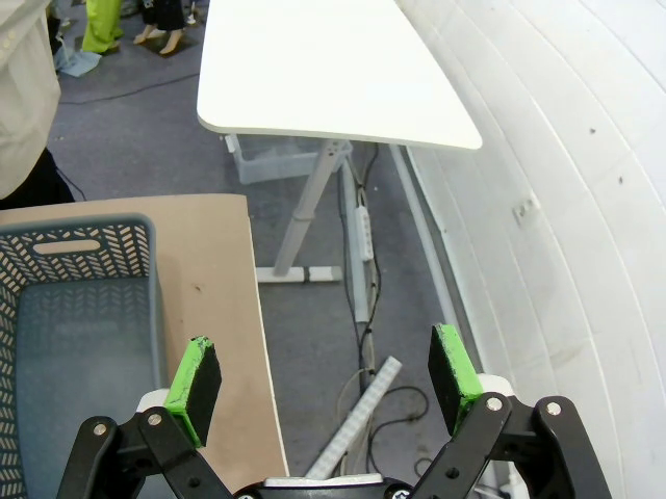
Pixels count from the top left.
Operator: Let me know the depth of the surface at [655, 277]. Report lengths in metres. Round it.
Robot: 0.8 m
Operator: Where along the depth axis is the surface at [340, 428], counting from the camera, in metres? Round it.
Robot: 1.3 m
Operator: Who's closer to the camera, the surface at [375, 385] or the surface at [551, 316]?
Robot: the surface at [551, 316]
